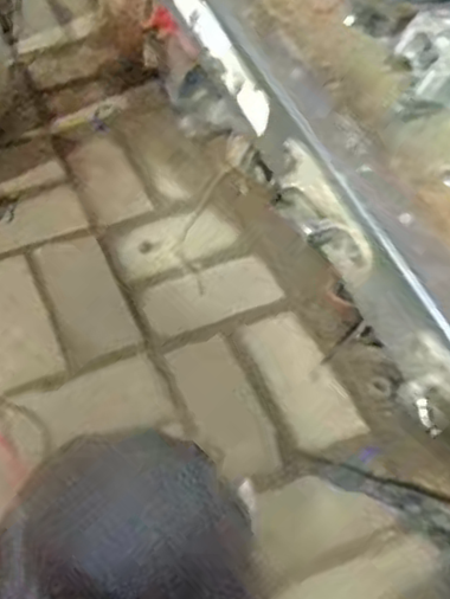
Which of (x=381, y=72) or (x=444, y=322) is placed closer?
(x=444, y=322)

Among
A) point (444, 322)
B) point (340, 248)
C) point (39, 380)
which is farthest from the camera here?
point (39, 380)

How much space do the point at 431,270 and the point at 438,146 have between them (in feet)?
0.441

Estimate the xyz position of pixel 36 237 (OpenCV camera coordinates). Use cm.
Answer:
(-25.5, -8.4, 101.0)

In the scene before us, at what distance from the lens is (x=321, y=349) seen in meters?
0.960

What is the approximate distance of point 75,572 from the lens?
0.372 meters

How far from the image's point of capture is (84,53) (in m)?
1.238

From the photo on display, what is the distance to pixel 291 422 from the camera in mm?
893

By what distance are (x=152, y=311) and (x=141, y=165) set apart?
9.58 inches

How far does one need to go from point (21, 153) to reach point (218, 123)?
0.931 feet

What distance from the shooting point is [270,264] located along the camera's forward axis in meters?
1.027

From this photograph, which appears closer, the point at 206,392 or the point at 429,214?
the point at 429,214

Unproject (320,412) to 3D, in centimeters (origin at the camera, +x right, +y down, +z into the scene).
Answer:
(10.4, 12.9, 90.0)

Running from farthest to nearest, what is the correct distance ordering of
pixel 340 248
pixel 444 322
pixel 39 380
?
1. pixel 39 380
2. pixel 340 248
3. pixel 444 322

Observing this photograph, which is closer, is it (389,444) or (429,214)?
(429,214)

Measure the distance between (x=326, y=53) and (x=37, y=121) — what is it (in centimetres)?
49.5

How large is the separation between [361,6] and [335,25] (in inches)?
1.60

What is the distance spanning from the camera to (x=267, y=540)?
32.68 inches

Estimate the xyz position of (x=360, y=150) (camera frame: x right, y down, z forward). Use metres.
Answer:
(0.121, -0.136, 0.736)

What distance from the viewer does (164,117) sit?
1.112 m

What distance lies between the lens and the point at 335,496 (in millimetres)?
858

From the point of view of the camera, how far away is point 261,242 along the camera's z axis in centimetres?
104.3

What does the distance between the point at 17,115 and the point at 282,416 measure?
58.2 cm
